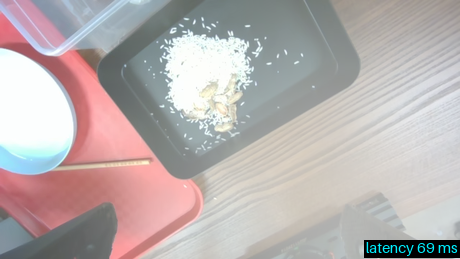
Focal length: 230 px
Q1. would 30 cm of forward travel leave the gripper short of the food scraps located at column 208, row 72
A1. Nope.

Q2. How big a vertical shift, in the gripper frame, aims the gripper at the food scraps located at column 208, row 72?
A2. In the tool frame, the food scraps located at column 208, row 72's up/down displacement from the approach line is 1.2 cm up.

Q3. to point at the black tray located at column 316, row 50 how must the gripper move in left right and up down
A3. Centering the claw on the black tray located at column 316, row 50 means moving it 10.9 cm to the right and 4.0 cm up.

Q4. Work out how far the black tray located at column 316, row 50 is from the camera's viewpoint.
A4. In camera coordinates, the black tray located at column 316, row 50 has a depth of 29.0 cm.

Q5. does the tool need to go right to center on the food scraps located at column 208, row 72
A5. Nope.

